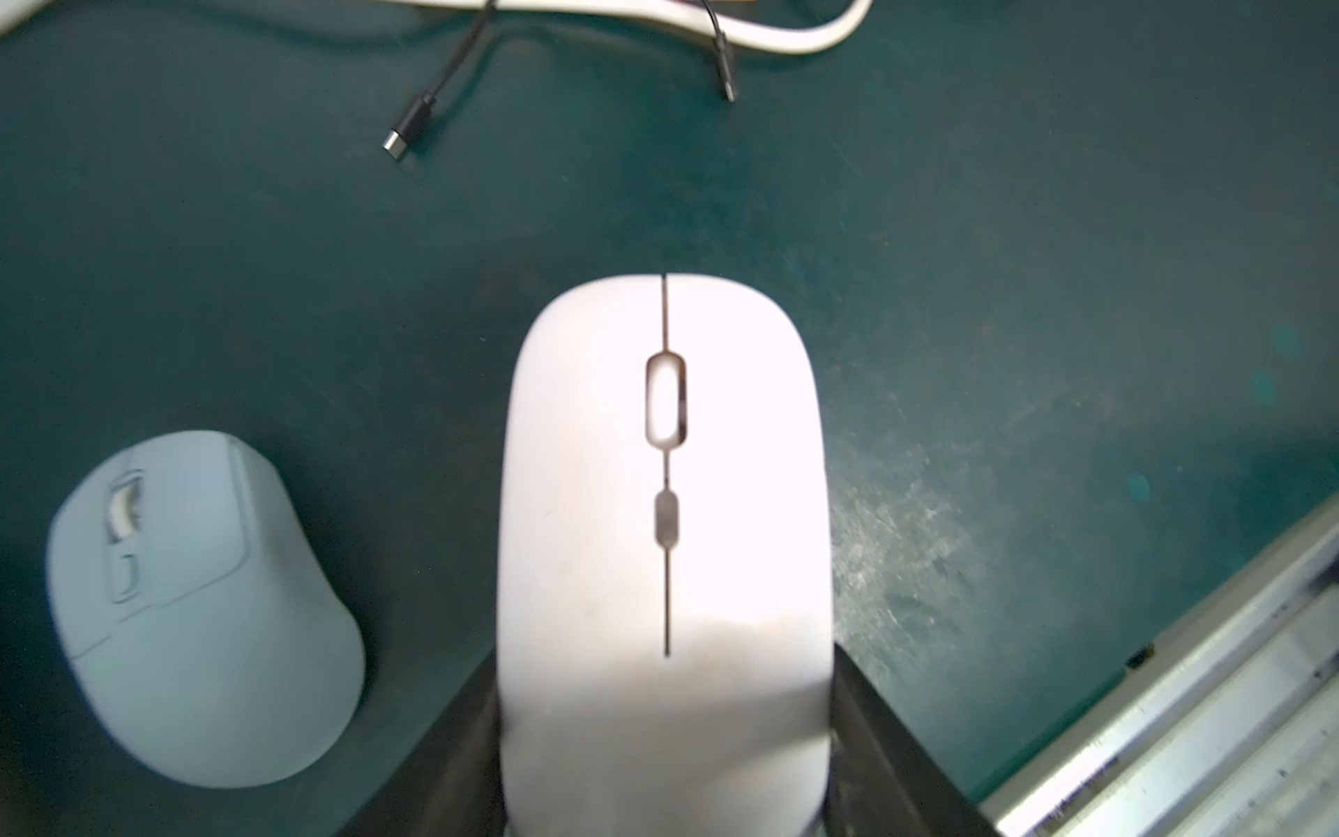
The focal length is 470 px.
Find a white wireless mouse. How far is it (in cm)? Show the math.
Position in the image: (667, 556)
Edges: (499, 555), (830, 555)
Size in the image = 830 - 499 = 331 px
Physical size ≈ 5.6 cm
Distance from the camera = focal length * physical size / size in the image = 470 * 5.6 / 331 = 8.0 cm
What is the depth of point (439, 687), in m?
0.17
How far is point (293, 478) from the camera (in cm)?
16.8
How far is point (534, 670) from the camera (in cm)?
7.5
